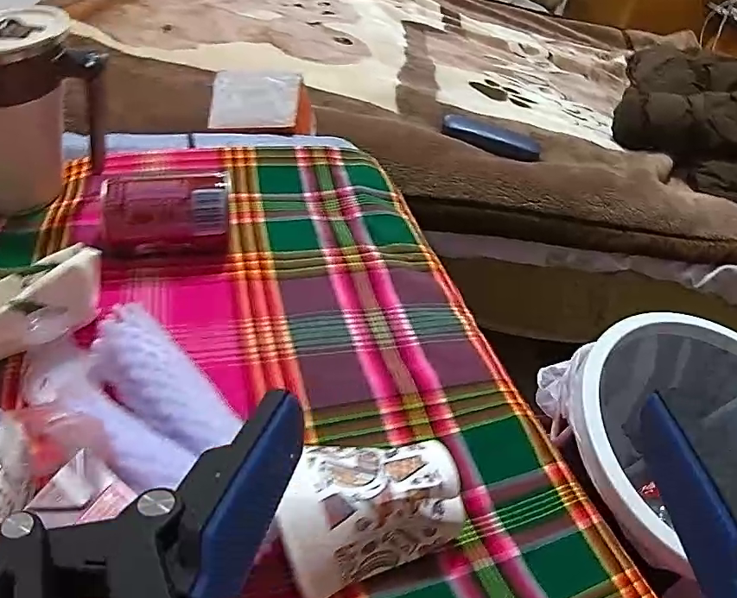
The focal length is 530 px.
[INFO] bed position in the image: 443,66
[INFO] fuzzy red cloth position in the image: Not visible.
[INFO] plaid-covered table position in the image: 322,282
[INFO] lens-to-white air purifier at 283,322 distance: No white air purifier visible.
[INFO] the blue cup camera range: No blue cup visible.
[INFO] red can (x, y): 162,213
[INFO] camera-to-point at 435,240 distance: 64 cm.
